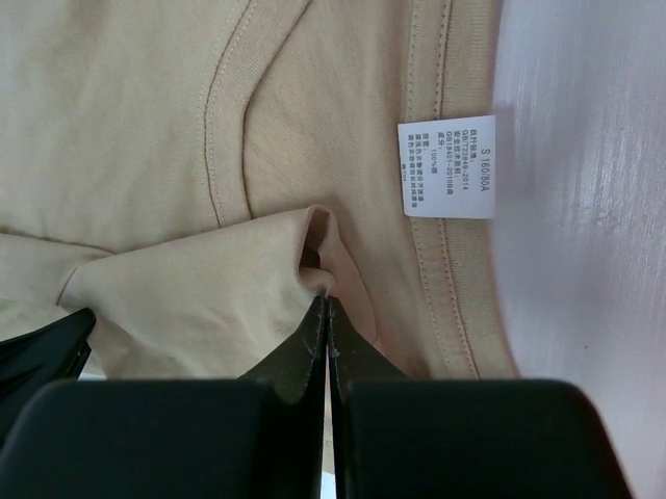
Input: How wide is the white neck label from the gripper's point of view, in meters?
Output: 0.029 m
